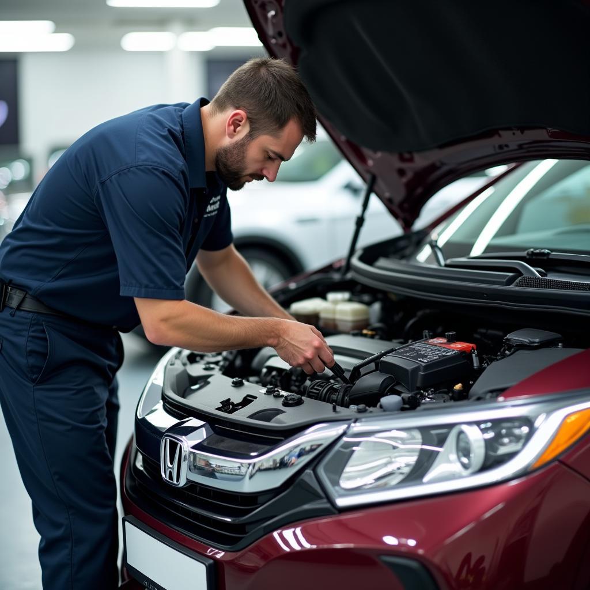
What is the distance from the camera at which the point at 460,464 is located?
3.68 ft

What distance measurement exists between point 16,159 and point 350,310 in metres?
9.58

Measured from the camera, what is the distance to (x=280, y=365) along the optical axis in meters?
1.83

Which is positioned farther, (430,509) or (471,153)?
(471,153)

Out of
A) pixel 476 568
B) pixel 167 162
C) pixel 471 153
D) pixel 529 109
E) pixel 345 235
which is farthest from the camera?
pixel 345 235

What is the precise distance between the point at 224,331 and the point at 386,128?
1.04 m

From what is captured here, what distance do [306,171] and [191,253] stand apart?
3036 mm

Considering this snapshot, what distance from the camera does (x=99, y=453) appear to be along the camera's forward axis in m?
1.64

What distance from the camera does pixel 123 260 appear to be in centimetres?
142

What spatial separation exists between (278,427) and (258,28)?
132 cm

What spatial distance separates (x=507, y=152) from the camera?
2066 millimetres

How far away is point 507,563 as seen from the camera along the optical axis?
1065 mm

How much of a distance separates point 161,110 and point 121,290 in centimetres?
48

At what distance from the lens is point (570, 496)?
1.11 m

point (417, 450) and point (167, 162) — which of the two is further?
point (167, 162)

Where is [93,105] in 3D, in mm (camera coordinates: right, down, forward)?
(-3461, -3244, 11984)

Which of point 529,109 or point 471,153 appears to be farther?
point 471,153

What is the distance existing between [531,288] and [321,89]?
1005 millimetres

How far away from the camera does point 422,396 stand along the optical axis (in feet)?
4.68

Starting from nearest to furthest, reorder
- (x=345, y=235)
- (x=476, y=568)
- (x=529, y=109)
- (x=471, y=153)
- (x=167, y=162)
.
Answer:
(x=476, y=568)
(x=167, y=162)
(x=529, y=109)
(x=471, y=153)
(x=345, y=235)

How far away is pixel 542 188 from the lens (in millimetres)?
2232

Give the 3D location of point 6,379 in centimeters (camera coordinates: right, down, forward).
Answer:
(-68, 20, 166)

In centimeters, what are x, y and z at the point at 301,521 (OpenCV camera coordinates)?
(1, 38, 117)
